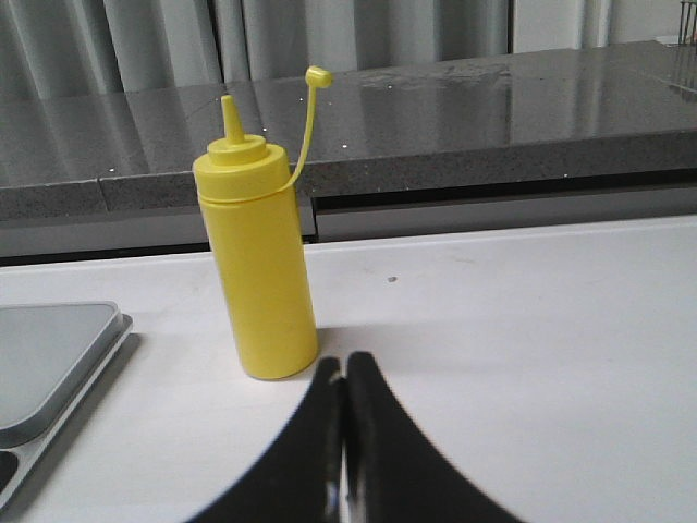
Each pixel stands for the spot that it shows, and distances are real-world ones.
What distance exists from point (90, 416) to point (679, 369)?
1.361 feet

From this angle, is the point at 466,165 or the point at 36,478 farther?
the point at 466,165

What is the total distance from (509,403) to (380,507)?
326 mm

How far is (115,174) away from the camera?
59.5 centimetres

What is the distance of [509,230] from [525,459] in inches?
12.37

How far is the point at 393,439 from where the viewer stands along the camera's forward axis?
0.261 ft

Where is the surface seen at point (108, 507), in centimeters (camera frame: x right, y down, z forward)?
(-13.9, 15.1, 31.8)

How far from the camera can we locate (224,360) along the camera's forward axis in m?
0.43

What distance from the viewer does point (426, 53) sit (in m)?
1.12

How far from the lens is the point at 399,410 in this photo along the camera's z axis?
8.9 centimetres

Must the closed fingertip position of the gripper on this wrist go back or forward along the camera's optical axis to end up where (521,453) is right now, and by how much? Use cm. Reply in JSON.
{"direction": "forward", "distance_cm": 20.7}

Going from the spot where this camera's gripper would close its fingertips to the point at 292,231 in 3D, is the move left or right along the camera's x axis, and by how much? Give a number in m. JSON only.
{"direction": "left", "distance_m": 0.039}

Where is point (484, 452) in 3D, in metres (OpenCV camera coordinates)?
(0.084, 0.124, 0.328)

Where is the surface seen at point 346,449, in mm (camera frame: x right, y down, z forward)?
(0, 34, 91)

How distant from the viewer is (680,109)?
60.0 centimetres

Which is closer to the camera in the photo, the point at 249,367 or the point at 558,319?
the point at 249,367

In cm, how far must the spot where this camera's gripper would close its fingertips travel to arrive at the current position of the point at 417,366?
29.9

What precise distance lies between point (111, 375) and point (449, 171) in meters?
0.37

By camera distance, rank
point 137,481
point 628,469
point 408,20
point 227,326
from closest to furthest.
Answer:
point 628,469
point 137,481
point 227,326
point 408,20

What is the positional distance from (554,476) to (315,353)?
0.19 metres

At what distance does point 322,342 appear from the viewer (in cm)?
44.2

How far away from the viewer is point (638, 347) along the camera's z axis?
40.0 cm

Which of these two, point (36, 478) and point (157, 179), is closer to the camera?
point (36, 478)

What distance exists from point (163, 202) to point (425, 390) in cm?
36.3

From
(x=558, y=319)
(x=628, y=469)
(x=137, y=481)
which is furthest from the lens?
(x=558, y=319)

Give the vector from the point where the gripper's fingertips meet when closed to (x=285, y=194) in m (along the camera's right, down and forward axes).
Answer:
(-0.042, -0.068, 0.236)

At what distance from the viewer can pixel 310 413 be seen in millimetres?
87
